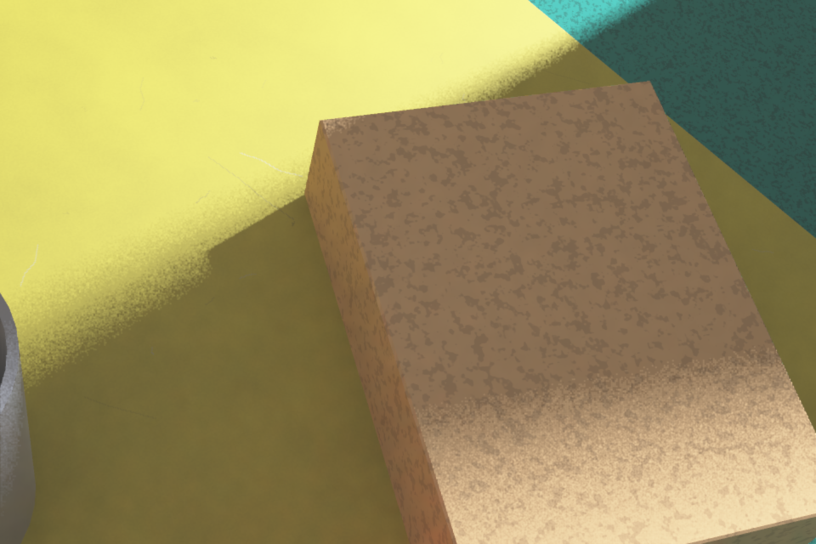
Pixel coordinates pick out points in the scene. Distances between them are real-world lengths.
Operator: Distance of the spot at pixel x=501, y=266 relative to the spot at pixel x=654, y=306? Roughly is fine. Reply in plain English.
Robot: The spot at pixel x=501, y=266 lies at a distance from the spot at pixel x=654, y=306 of about 5 cm.
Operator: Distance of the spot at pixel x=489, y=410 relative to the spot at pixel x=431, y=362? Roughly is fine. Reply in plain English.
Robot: The spot at pixel x=489, y=410 lies at a distance from the spot at pixel x=431, y=362 of about 2 cm.
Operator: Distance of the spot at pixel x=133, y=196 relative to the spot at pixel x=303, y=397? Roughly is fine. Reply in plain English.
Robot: The spot at pixel x=133, y=196 lies at a distance from the spot at pixel x=303, y=397 of about 10 cm.
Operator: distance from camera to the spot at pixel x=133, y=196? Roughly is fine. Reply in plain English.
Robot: The camera is separated from the spot at pixel x=133, y=196 by 49 cm.
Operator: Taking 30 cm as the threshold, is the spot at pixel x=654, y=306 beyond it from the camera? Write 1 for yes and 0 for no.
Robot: 1
